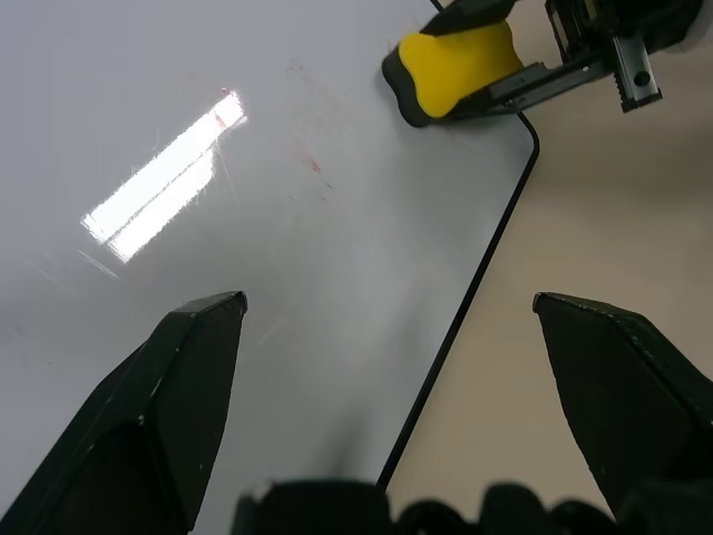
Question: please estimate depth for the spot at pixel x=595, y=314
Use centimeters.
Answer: 7.9 centimeters.

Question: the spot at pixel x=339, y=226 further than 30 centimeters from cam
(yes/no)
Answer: No.

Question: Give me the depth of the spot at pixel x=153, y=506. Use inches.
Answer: 2.5 inches.

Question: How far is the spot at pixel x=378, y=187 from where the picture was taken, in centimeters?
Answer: 19.3 centimeters.

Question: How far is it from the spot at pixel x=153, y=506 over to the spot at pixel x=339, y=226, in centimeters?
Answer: 12.7 centimeters.

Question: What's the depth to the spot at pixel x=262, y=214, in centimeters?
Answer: 15.9 centimeters.

